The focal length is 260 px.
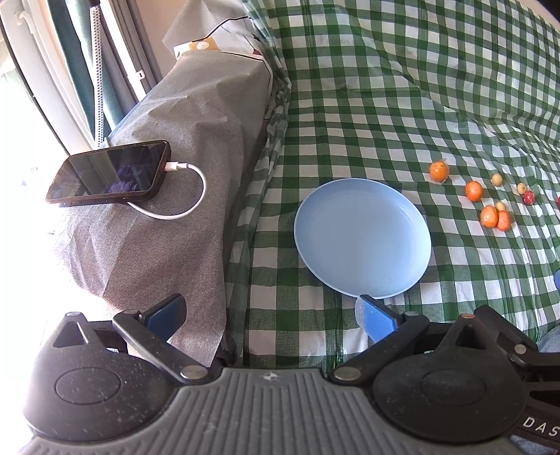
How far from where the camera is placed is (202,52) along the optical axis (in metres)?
0.399

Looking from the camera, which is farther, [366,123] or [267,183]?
[366,123]

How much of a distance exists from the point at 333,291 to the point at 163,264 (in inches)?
7.97

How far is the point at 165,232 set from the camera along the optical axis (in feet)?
0.750

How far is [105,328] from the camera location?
0.081 meters

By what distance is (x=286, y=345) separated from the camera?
0.281 meters

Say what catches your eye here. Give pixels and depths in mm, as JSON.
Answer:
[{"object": "grey-covered armrest", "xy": [182, 147], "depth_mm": 276}, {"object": "empty light blue plate", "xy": [362, 238], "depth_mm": 347}, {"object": "phone", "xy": [108, 173], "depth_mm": 225}]

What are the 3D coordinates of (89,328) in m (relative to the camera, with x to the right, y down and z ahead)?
(-0.066, 0.034, 0.072)

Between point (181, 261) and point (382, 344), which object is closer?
point (382, 344)

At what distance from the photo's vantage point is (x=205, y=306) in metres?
0.242

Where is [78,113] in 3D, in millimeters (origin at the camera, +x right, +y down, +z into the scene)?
(-707, -436, 674)

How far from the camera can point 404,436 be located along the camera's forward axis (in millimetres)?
36

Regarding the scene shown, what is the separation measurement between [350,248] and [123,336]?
30.8 centimetres

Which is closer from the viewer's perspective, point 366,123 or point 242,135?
point 242,135

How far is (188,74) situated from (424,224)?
0.439 metres

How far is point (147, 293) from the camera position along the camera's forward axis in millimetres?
204

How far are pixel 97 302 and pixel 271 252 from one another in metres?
0.228

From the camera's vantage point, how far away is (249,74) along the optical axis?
0.390m
